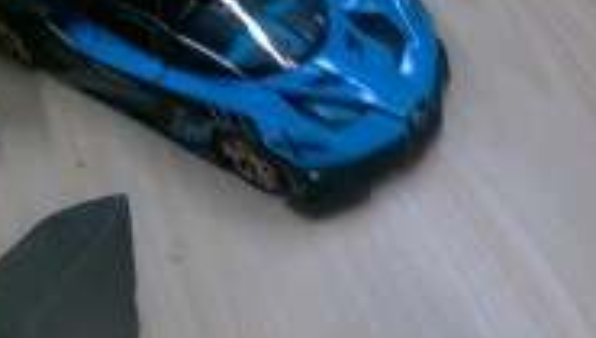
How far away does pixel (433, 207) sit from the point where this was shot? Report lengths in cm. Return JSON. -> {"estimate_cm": 17}
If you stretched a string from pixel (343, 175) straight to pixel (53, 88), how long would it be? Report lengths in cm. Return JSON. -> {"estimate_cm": 10}
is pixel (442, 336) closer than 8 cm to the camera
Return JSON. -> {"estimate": false}
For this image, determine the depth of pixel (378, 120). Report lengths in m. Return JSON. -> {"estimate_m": 0.17}
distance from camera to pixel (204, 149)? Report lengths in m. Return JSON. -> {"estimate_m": 0.19}
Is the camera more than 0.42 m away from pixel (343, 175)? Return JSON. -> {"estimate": false}
